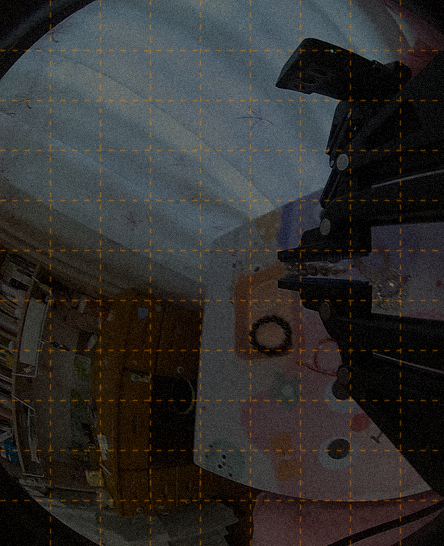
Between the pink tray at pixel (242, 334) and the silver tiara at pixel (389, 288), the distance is 12 inches.
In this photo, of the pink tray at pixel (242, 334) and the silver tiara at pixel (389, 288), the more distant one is the pink tray.
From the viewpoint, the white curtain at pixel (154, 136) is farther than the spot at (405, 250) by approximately 4 inches.
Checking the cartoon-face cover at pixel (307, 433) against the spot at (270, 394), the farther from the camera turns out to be the spot at (270, 394).
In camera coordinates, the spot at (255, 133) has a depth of 13 inches.
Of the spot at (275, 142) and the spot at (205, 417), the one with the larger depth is the spot at (205, 417).
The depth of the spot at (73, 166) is 14 inches.
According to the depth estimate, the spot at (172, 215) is 23 inches from the camera.
